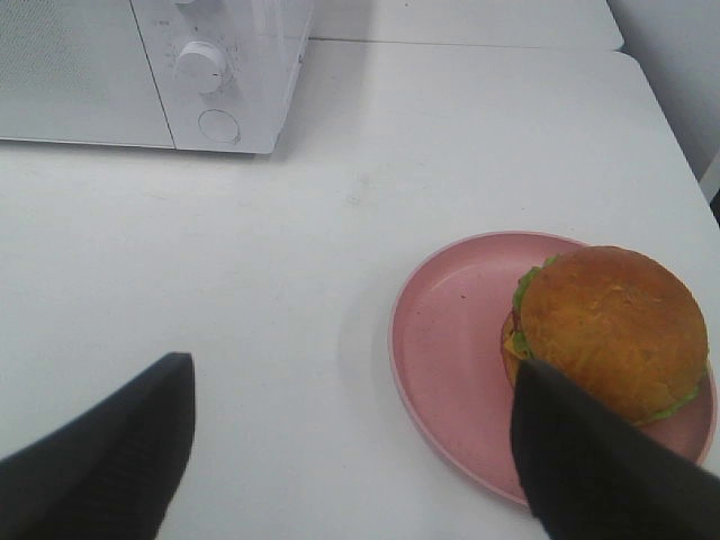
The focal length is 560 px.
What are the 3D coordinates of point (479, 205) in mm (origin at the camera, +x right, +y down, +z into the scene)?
(107, -39, 498)

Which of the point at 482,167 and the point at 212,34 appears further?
the point at 482,167

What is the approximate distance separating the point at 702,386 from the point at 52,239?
497 millimetres

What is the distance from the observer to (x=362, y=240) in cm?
47.1

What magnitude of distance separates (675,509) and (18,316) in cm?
46.2

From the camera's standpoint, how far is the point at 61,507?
0.062 metres

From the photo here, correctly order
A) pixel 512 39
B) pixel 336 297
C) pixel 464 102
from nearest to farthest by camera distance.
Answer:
pixel 336 297 < pixel 464 102 < pixel 512 39

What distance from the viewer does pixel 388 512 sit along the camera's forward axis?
32.9 centimetres

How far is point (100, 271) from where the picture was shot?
45.3cm

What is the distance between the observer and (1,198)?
51.0 centimetres

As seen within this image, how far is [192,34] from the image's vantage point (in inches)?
17.30

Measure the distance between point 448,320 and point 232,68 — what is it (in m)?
0.265

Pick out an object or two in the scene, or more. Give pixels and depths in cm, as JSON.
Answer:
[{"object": "burger", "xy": [612, 326], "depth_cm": 28.7}, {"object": "plate", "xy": [451, 326], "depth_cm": 40.7}]

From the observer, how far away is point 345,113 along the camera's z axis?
0.591 meters

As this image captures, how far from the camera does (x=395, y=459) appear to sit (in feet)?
1.146

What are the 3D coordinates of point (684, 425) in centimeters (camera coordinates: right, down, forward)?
(19.9, 10.8, 34.7)

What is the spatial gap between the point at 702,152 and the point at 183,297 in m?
0.544

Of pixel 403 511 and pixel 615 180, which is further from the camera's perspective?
pixel 615 180
